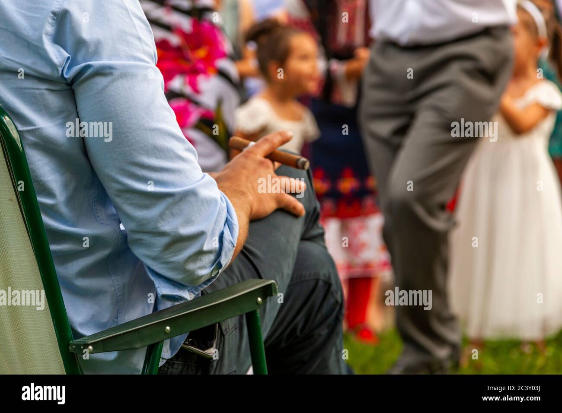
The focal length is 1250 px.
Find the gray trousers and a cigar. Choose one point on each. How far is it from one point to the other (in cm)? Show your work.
Gray trousers: at (426, 164), depth ~ 311.4 cm
Cigar: at (273, 155), depth ~ 217.6 cm
Gap in the image plane ~ 37.8 cm
Depth gap = 311.4 - 217.6 = 93.8 cm
Total distance = sqrt(gap in the image plane**2 + depth gap**2) = sqrt(37.8**2 + 93.8**2) = 101.1 cm
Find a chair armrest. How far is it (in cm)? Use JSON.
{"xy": [179, 318], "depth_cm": 185.2}
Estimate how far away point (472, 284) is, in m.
3.70
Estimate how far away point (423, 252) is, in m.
3.15
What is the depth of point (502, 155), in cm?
368.8
